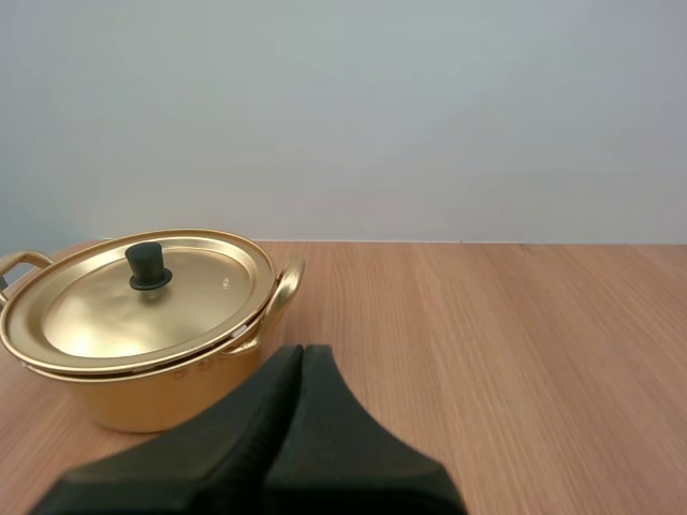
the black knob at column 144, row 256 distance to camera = 26.1 cm
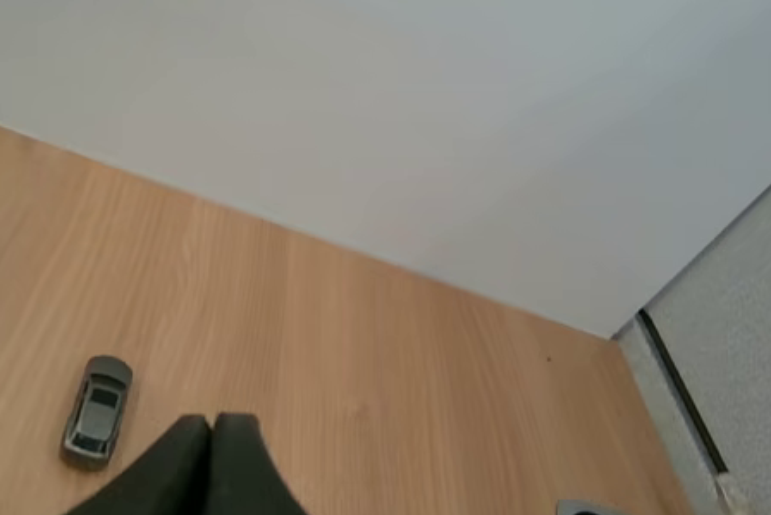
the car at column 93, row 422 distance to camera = 33.4 cm
